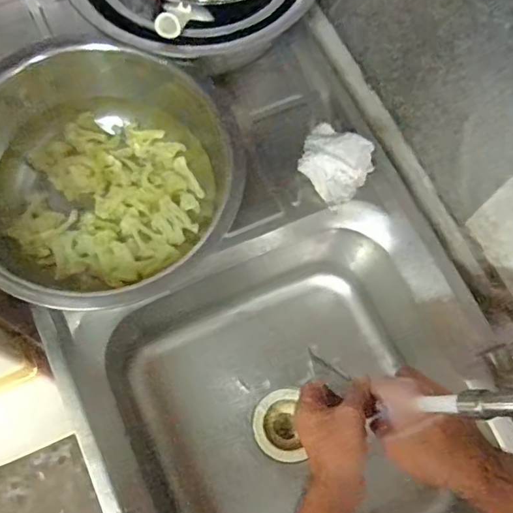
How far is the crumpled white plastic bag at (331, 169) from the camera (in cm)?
64.1
